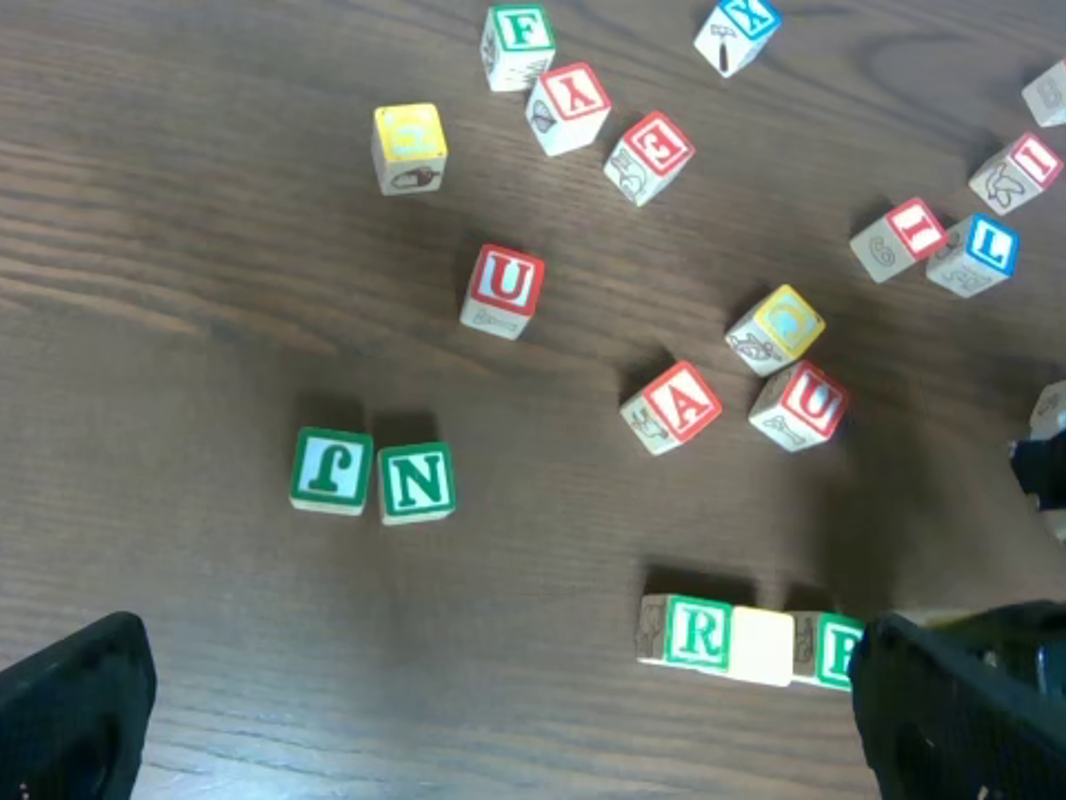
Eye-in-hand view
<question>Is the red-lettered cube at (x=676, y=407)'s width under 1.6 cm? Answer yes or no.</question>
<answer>No.</answer>
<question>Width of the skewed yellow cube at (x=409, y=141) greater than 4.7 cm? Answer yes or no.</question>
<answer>No.</answer>
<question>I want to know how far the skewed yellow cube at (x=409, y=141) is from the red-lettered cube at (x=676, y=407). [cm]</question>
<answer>17.7 cm.</answer>
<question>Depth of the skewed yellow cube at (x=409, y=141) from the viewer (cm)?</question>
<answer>34.1 cm.</answer>
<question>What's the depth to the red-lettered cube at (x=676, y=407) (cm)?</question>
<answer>33.2 cm.</answer>
